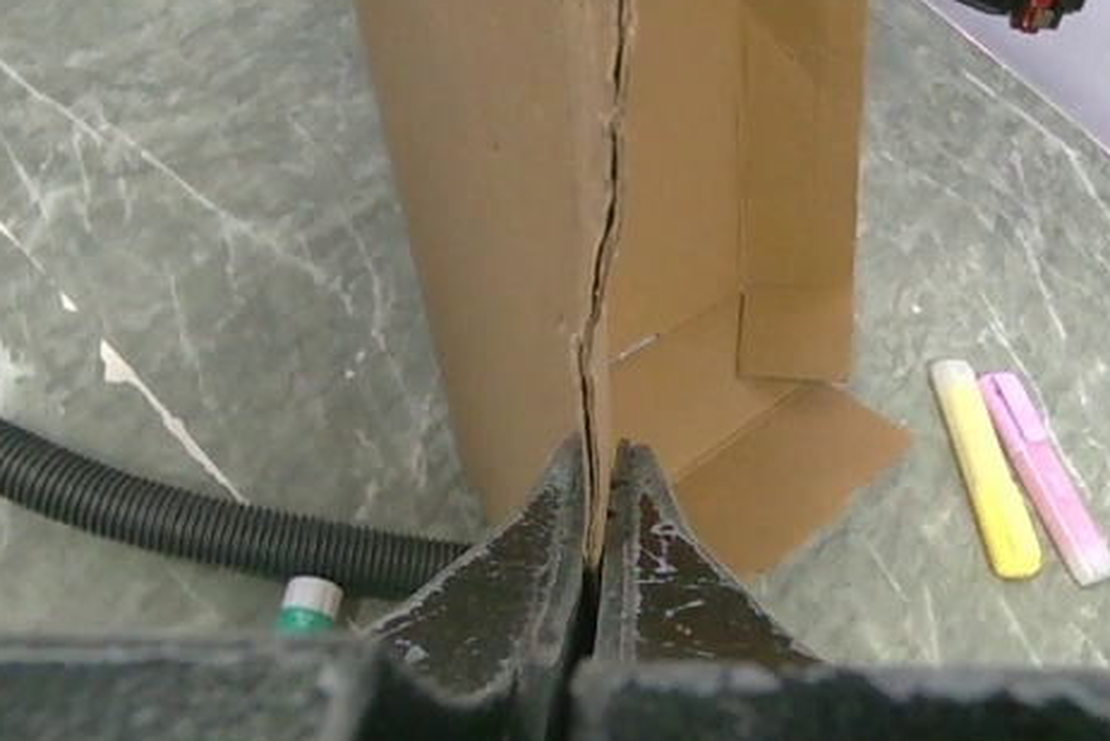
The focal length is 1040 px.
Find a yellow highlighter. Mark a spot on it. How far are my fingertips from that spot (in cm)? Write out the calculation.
Where the fingertips would meet: pixel (614, 461), depth ≈ 14.9 cm
Yellow highlighter: pixel (986, 476), depth ≈ 51.2 cm
Forward = object depth - fingertip depth = 51.2 - 14.9 = 36.3 cm
Right of the fingertips ≈ 16.9 cm
Down from the fingertips ≈ 5.0 cm
Straight-line distance = √(forward² + right² + down²) = √(36.3² + 16.9² + 5.0²) = 40.4 cm
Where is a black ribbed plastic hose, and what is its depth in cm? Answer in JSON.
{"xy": [274, 543], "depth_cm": 37.8}
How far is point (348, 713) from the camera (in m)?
0.034
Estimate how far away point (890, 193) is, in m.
0.630
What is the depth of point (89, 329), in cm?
42.3
